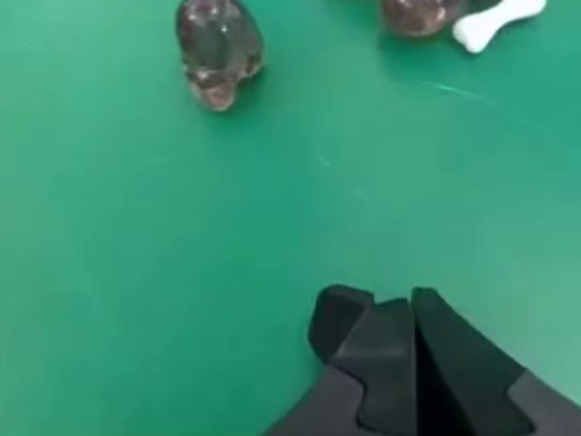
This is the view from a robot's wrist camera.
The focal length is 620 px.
Would you say the point at x=479, y=353 lies more than 17 centimetres from where the camera is?
Options: Yes | No
No
What's the camera's distance to the point at x=364, y=383?
Options: 3.7 centimetres | 7.0 centimetres | 1.0 centimetres | 2.0 centimetres
7.0 centimetres
What's the camera depth reading for the point at x=500, y=380?
Options: 4.0 centimetres | 7.1 centimetres | 12.8 centimetres
7.1 centimetres
Measure how far the point at x=383, y=408 and the point at x=364, y=383 are from each other.
0.6 centimetres
Next, the distance between the point at x=500, y=380 and the point at x=479, y=353.
0.8 centimetres
i need the depth for the point at x=383, y=408
Options: 1.3 centimetres | 6.4 centimetres | 3.7 centimetres | 2.2 centimetres
6.4 centimetres
